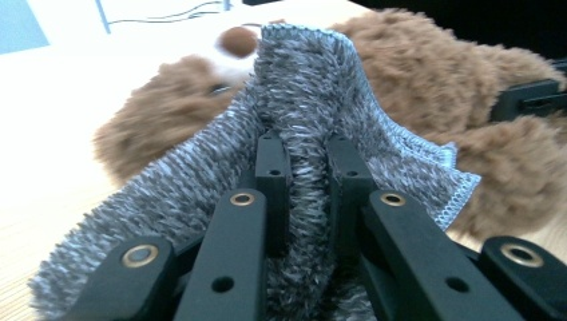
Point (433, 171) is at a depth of 11 cm.
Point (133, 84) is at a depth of 31 cm.
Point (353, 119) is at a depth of 11 cm.
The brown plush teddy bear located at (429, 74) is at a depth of 18 cm.
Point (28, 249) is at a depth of 18 cm.
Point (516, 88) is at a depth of 19 cm.
